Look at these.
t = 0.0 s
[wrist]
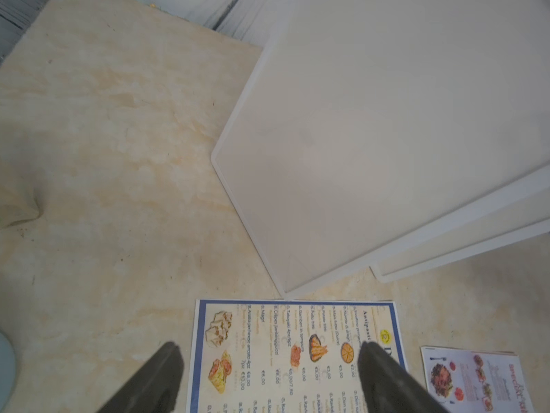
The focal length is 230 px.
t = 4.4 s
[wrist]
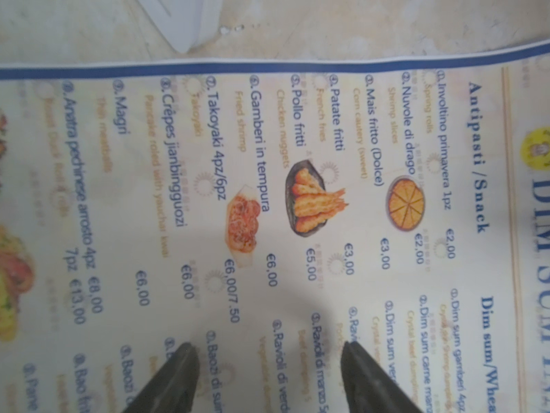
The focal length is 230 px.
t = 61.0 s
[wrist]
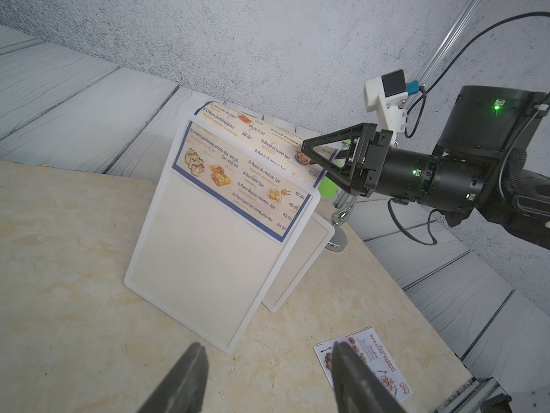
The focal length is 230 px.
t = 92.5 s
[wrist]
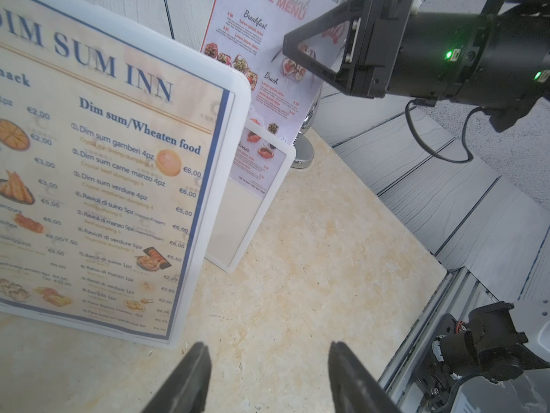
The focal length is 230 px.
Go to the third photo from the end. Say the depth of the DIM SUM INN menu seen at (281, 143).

roughly 9.3cm

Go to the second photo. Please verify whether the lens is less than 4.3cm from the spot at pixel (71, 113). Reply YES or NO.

NO

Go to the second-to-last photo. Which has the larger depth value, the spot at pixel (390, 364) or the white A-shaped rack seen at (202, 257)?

the spot at pixel (390, 364)

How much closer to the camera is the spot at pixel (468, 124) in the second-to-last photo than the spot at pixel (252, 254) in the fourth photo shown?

16.3cm

